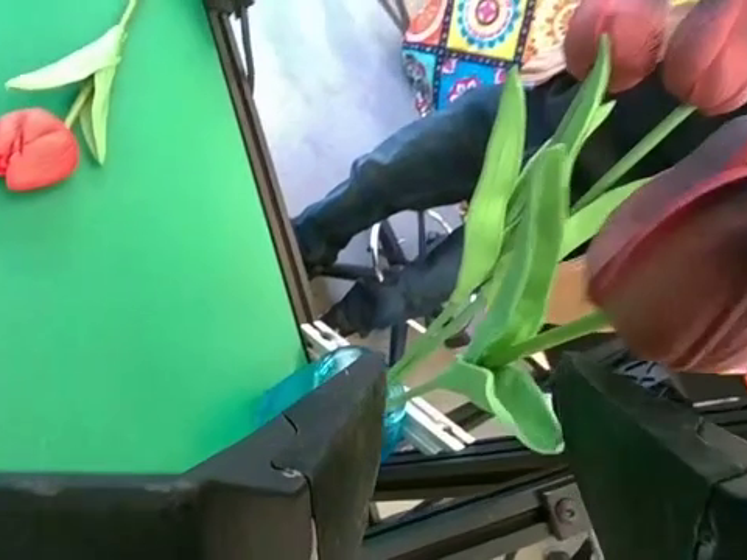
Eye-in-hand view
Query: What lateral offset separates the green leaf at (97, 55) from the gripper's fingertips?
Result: Left 20.7 cm
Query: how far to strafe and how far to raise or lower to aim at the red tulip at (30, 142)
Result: Left 21.2 cm, then up 3.6 cm
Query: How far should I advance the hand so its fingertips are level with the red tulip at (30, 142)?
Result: About 17.7 cm
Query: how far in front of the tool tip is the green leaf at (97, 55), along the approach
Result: About 24.5 cm
